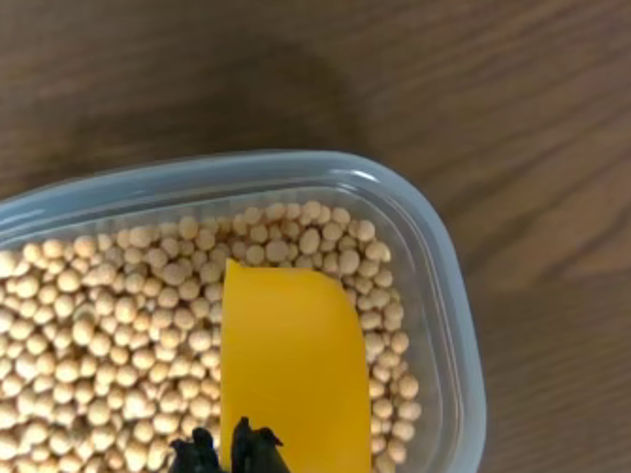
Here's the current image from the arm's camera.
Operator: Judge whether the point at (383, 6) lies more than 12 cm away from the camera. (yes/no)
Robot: Yes
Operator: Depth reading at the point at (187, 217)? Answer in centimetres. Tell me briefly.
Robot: Approximately 18.5 cm.
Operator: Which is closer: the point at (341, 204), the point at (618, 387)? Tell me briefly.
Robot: The point at (341, 204), by the look of it.
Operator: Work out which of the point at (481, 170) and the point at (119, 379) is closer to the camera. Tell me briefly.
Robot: The point at (119, 379) is nearer the lens.
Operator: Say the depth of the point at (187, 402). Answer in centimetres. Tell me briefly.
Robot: Looks like 18.1 cm.
